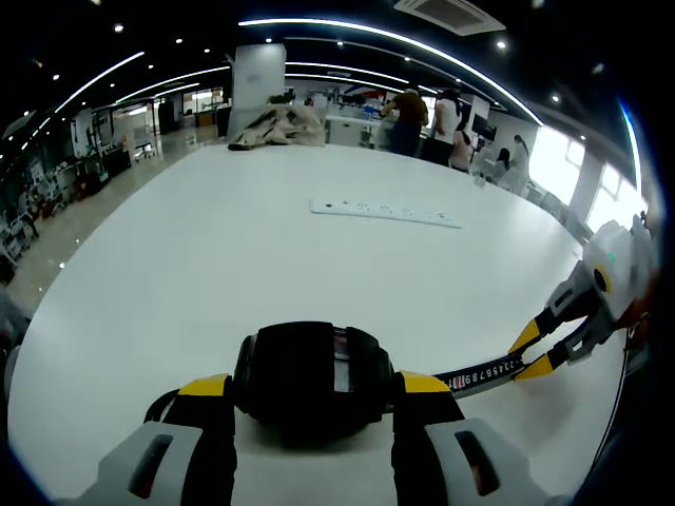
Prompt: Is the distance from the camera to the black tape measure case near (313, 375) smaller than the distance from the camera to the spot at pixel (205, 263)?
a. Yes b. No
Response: a

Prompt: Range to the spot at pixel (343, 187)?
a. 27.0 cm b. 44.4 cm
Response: b

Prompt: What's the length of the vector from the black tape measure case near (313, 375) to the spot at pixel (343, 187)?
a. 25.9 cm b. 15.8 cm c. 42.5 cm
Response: c

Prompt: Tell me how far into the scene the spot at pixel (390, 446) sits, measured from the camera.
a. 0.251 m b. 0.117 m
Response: b

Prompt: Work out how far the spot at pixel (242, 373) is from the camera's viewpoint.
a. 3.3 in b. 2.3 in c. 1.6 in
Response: a

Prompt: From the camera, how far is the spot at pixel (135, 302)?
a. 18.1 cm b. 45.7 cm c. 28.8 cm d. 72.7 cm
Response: a

